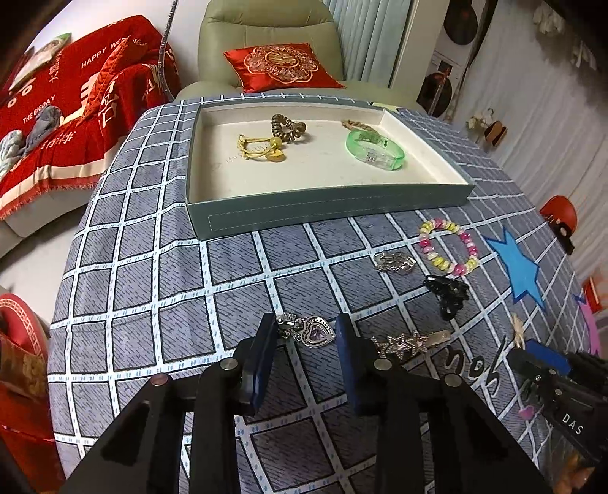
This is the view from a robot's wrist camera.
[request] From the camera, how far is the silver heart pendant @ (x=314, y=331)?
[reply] 131 mm
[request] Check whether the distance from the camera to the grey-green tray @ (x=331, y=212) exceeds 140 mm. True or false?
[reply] True
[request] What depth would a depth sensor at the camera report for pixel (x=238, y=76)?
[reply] 717 mm
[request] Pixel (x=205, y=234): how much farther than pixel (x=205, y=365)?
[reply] 42 mm
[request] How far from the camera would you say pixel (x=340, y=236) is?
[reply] 175 mm
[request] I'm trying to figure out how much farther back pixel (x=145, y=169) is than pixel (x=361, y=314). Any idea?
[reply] 53 mm
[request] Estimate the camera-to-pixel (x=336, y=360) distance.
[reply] 123 mm
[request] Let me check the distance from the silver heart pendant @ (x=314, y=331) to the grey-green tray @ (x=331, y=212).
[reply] 92 mm
